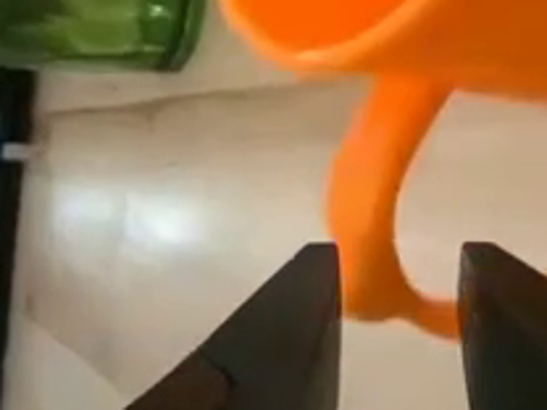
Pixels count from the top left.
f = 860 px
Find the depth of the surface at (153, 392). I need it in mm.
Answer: 70 mm
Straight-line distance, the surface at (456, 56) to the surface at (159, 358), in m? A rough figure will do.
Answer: 0.31 m
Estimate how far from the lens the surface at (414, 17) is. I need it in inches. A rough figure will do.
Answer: 3 in
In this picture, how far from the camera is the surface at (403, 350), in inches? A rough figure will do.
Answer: 9 in
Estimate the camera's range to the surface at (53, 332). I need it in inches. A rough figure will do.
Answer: 21 in
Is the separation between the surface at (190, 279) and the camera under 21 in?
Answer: yes
